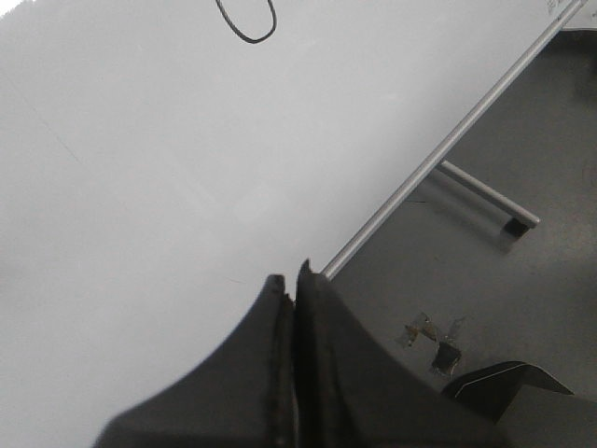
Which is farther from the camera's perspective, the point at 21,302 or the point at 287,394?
the point at 21,302

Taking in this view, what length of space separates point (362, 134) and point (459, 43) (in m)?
0.168

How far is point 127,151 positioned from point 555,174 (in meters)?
1.298

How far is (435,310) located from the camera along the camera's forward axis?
3.763 ft

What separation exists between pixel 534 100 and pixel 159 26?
1.397 metres

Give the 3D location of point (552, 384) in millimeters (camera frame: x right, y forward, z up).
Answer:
(508, 924, -362)

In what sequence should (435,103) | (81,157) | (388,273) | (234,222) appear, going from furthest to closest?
(388,273) → (435,103) → (234,222) → (81,157)

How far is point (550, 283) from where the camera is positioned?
116.7cm

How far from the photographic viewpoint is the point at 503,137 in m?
1.369

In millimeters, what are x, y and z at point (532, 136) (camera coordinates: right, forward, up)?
(690, 1366, 197)

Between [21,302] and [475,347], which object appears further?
[475,347]

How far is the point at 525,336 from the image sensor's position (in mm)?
1106

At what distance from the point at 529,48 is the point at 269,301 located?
0.626 m

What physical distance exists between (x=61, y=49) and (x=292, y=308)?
0.254 m

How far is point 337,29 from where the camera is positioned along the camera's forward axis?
1.337 feet

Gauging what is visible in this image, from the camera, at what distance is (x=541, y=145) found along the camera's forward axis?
4.432ft

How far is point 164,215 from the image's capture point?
35.3cm

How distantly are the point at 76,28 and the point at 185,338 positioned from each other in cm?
25.2

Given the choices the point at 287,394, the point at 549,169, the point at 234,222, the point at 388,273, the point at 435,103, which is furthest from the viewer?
the point at 549,169

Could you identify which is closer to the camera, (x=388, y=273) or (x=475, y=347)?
(x=475, y=347)

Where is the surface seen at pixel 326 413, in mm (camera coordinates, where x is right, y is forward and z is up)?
(4, 69, -32)

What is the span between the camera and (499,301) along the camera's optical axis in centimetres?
115.0

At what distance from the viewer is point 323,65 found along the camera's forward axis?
0.409m
